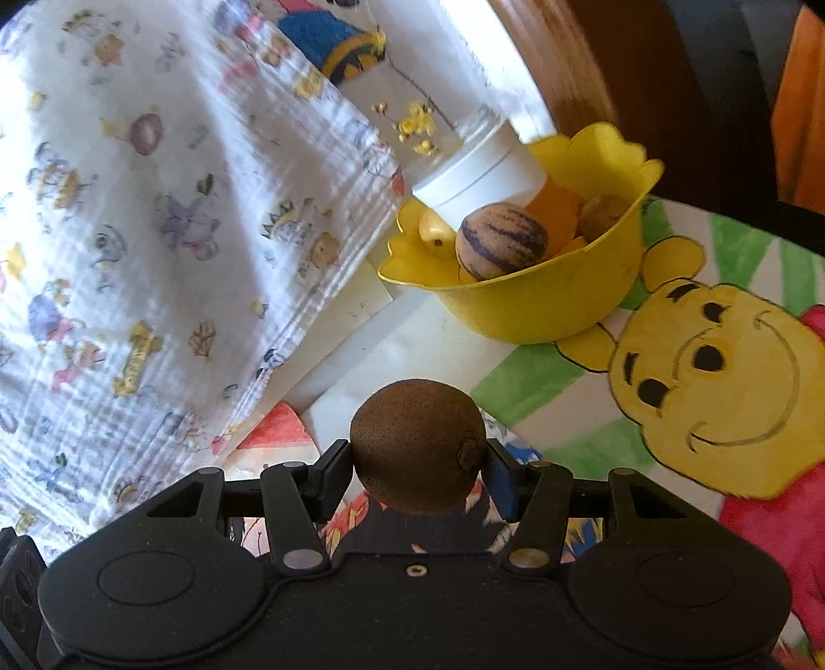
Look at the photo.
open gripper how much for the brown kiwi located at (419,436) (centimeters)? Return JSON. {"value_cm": 4.5}
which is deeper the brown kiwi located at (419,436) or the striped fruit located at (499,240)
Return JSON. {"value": "striped fruit"}
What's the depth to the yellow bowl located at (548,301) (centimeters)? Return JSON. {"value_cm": 21.7}
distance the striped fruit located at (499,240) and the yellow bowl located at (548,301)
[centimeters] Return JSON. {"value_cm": 5.3}
